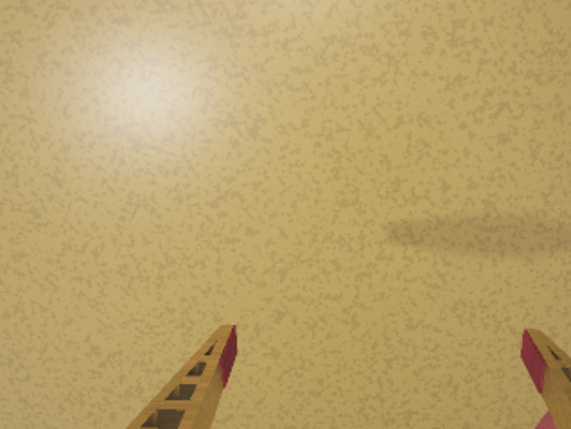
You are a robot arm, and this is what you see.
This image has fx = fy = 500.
Q1. Which one is deeper in the image, pixel (38, 198) or pixel (214, 56)?
A1. Pixel (38, 198)

Q2. Which one is deeper in the image, pixel (155, 325) or pixel (557, 219)?
A2. Pixel (155, 325)

Q3. Which one is deeper in the image, pixel (568, 85) or pixel (27, 92)?
A3. Pixel (27, 92)

Q4. Q: distance between pixel (155, 325) and pixel (27, 92) in m? A rough figure will do.
A4. 0.13 metres

